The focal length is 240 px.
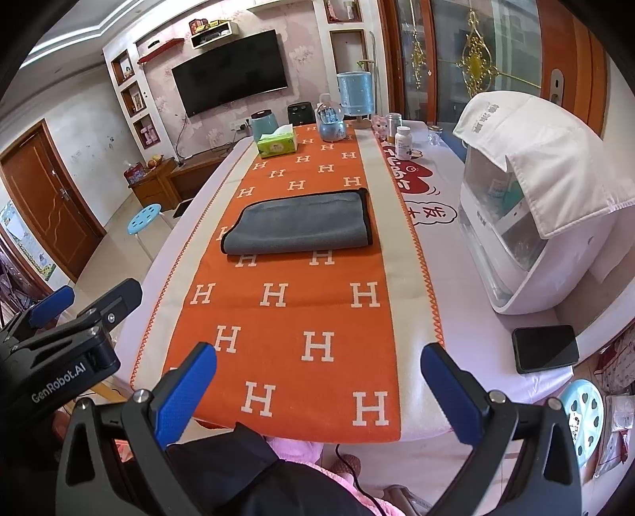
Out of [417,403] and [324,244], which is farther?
[324,244]

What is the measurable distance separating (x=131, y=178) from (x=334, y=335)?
280.3cm

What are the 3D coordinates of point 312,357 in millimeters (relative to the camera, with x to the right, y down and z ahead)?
(-9, 117, 325)

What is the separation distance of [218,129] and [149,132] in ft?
2.961

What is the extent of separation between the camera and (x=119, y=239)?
7.290 ft

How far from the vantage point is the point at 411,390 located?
0.886 feet

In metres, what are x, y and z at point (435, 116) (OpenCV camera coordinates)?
(0.498, -0.668, 0.792)

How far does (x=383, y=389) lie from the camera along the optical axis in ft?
0.914

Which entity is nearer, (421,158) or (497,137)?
(497,137)

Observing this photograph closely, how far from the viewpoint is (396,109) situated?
1.407m

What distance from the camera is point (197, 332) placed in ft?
1.228

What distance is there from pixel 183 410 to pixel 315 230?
0.421 m

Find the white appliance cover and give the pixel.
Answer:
(531, 131)

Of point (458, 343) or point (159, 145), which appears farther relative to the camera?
point (159, 145)

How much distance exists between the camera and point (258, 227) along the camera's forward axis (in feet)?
1.667

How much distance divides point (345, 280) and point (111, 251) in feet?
10.003

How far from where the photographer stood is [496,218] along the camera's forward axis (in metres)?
0.295

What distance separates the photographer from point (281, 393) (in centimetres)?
29.5
